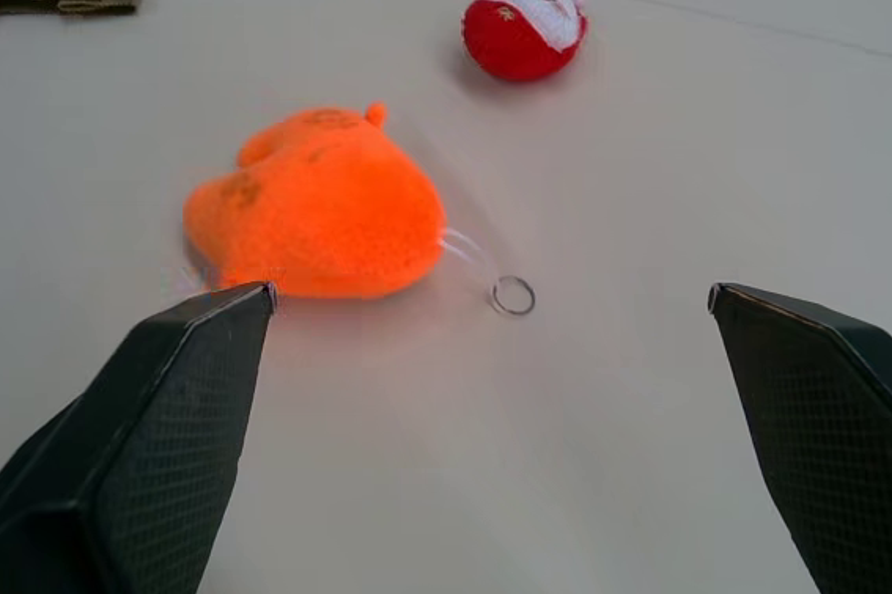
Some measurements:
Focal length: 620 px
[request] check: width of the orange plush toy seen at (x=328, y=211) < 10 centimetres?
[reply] yes
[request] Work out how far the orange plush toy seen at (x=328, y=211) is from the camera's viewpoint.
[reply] 210 millimetres
